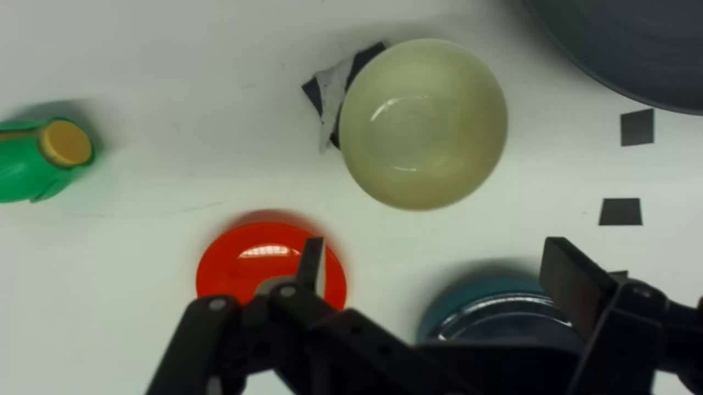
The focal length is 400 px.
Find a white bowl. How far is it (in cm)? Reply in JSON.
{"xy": [422, 126], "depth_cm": 22.2}
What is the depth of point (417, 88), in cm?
21.7
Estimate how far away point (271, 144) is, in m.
0.240
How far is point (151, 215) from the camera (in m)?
0.258
